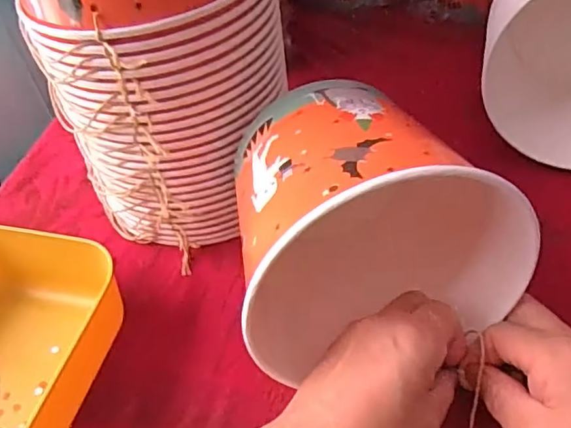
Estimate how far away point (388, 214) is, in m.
0.25
